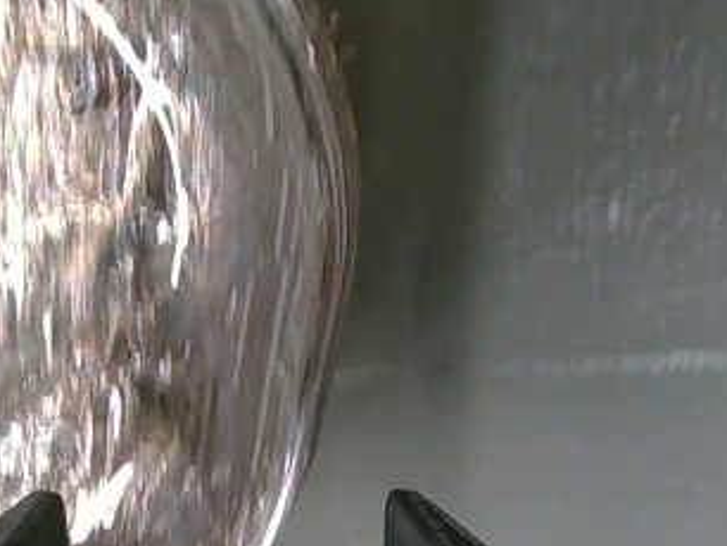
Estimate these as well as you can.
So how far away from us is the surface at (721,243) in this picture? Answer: 15.7 centimeters
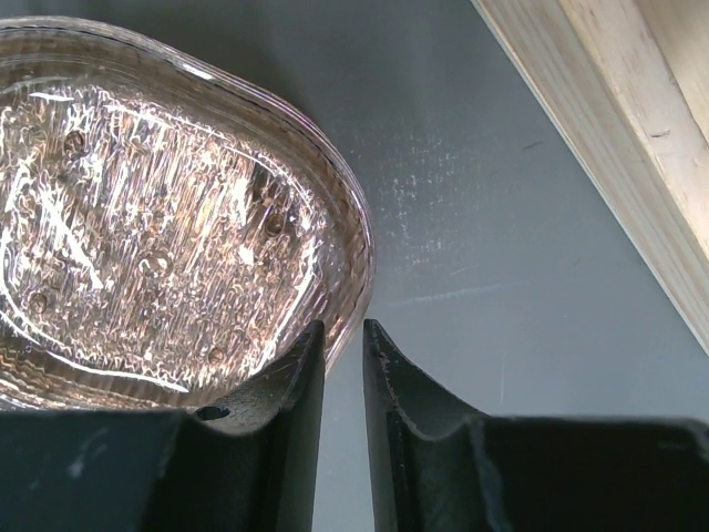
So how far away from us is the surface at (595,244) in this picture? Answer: 20.8 centimeters
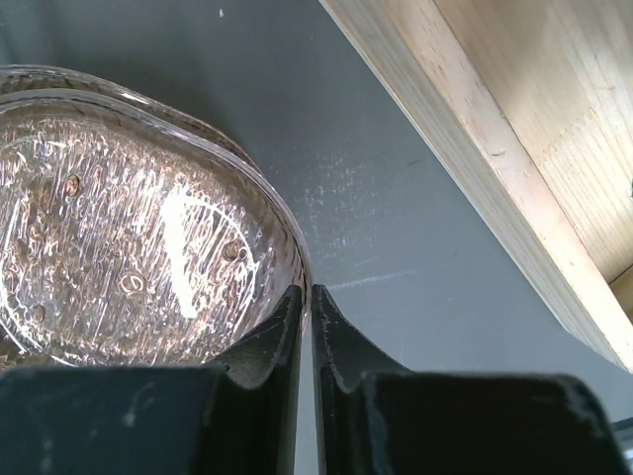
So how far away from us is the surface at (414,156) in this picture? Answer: 21.0 centimeters
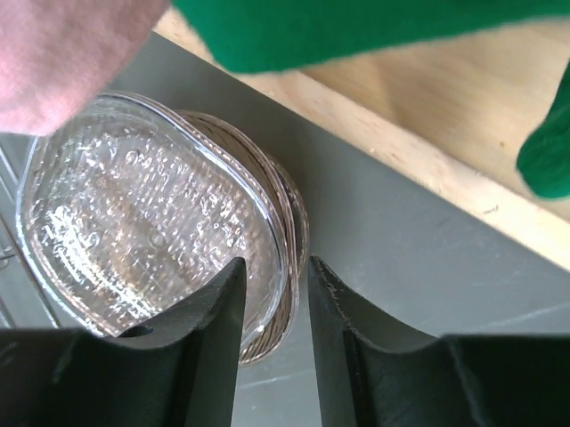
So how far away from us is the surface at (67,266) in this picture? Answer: 19.9 centimeters
